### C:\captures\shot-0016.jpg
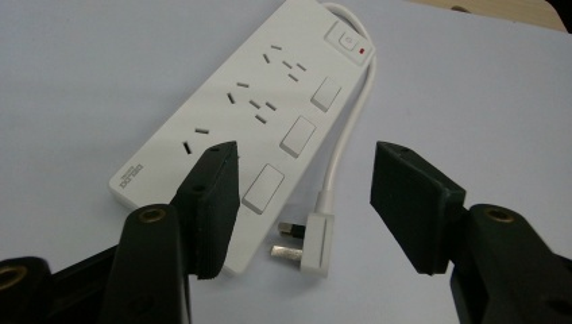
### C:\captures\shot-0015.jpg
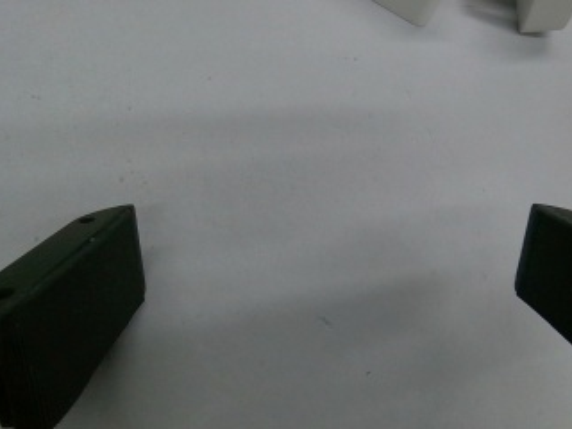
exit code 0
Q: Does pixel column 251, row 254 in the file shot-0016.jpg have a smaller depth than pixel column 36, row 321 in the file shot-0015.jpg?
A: No.
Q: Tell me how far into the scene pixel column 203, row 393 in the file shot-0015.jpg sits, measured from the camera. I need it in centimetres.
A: 9.4 cm.
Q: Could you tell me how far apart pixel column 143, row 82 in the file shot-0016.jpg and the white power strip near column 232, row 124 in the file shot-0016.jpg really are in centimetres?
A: 7.2 cm.
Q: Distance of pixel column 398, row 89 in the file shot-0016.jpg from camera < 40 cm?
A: Yes.
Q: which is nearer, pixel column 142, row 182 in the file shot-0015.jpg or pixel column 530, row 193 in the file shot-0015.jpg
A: Pixel column 142, row 182 in the file shot-0015.jpg.
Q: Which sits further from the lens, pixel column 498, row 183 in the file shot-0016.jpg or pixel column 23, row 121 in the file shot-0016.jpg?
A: Pixel column 498, row 183 in the file shot-0016.jpg.
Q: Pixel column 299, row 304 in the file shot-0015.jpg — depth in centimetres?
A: 10.4 cm.
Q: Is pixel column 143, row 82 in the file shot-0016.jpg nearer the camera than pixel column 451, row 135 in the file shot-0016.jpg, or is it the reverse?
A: Pixel column 143, row 82 in the file shot-0016.jpg.
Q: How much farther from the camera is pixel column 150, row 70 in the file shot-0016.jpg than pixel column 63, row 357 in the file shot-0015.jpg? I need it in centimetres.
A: 13.8 cm.
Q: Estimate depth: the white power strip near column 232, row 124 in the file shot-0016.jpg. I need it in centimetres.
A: 18.2 cm.
